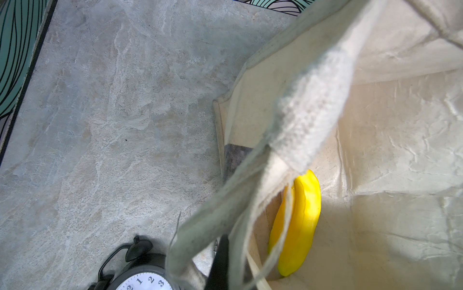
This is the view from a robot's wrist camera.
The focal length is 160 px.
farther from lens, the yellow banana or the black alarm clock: the yellow banana
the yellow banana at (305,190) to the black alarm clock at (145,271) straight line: 25.5 centimeters
